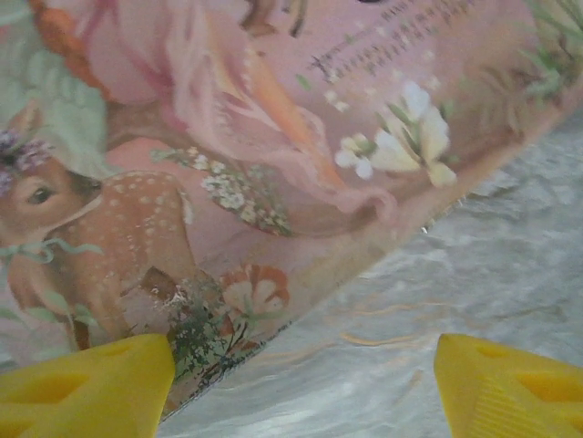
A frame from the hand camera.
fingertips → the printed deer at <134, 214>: 6 cm.
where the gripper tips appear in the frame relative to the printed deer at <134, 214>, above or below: Below.
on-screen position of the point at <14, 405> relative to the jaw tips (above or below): Below.
